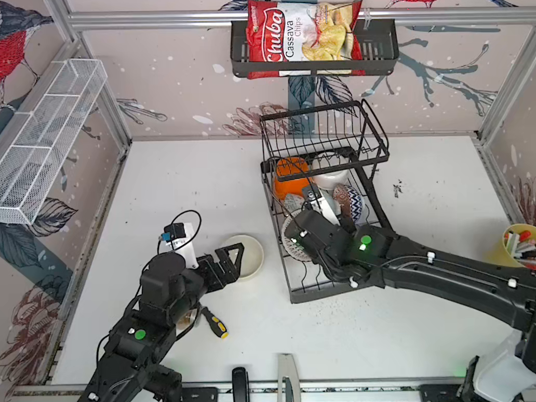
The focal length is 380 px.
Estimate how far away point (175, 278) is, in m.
0.59
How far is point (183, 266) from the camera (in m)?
0.60
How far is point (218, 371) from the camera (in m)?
0.81
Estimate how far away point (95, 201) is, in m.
1.13
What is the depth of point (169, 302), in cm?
59.4
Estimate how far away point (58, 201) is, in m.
0.94
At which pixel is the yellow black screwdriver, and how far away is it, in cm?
(216, 325), 83.5 cm
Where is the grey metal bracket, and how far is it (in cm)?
(286, 365), 77.8 cm
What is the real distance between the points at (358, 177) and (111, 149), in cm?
80.1
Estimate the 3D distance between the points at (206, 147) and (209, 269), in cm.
64.5
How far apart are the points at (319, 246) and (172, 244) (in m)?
0.28
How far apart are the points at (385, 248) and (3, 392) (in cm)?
80.9
